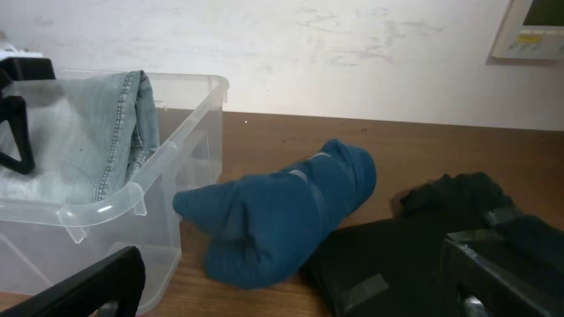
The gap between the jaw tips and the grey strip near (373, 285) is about 15.3cm.
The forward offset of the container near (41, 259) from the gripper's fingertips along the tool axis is 8.2cm.
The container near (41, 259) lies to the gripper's left.
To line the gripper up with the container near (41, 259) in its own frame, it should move 17.2cm to the left and 8.1cm down.
